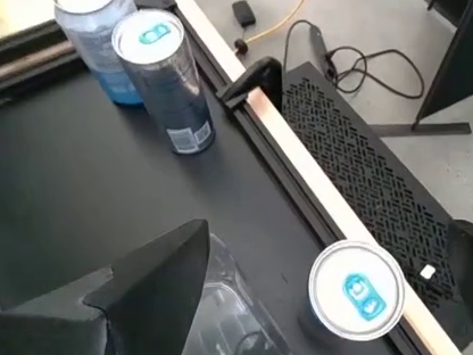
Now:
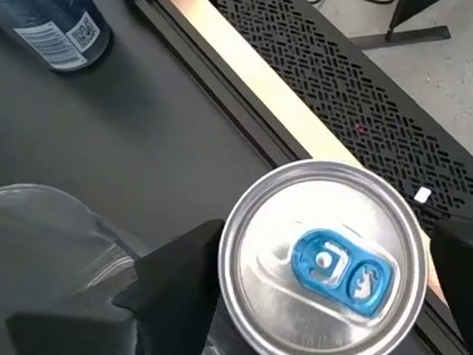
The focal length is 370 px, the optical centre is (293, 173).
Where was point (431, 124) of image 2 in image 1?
[441, 213]
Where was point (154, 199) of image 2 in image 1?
[232, 247]
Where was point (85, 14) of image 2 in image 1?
[207, 121]
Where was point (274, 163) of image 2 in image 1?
[314, 230]
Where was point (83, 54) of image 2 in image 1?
[198, 145]
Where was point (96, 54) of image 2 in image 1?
[205, 145]
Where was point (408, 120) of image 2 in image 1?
[422, 207]
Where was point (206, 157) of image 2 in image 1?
[270, 222]
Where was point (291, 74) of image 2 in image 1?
[327, 159]
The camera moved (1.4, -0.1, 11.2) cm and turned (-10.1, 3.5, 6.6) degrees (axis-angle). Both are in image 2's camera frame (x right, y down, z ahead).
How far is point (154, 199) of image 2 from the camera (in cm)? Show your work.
Match in image 1: (232, 247)
Lens distortion: small
Corrected for the turn = (232, 247) rotated by (10.1, -3.5, -6.6) degrees = (215, 189)
Shift in x = 215 - 154 = 61 px
Pixels from centre = 215 - 293 = -78 px
Depth = (focal length * move right - pixels from centre * move ahead) / shift = (370 * 1.4 - (-78) * 11.2) / 61 = (518 - (-873.6)) / 61 = 1391.6 / 61 = 22.8 cm
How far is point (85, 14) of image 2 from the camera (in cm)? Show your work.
Match in image 1: (207, 121)
Lens distortion: small
Corrected for the turn = (207, 121) rotated by (10.1, -3.5, -6.6) degrees = (169, 63)
Shift in x = 169 - 85 = 84 px
Pixels from centre = 169 - 293 = -124 px
Depth = (focal length * move right - pixels from centre * move ahead) / shift = (370 * 1.4 - (-124) * 11.2) / 84 = (518 - (-1388.8)) / 84 = 1906.8 / 84 = 22.7 cm
